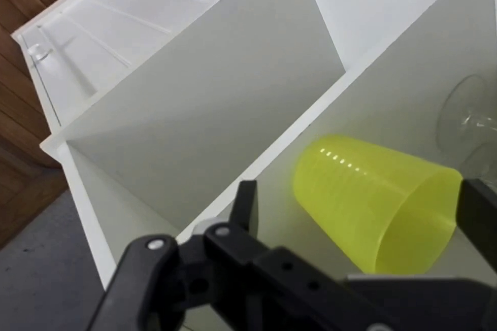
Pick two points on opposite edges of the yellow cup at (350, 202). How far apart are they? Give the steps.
Actual span ~ 10.2 cm
Edge pixels: (293, 186), (452, 232)
Span in the image = sqrt((452 - 293)**2 + (232 - 186)**2) = 166 px
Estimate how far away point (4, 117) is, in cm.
109.7
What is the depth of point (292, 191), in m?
0.26
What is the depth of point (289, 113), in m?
0.57
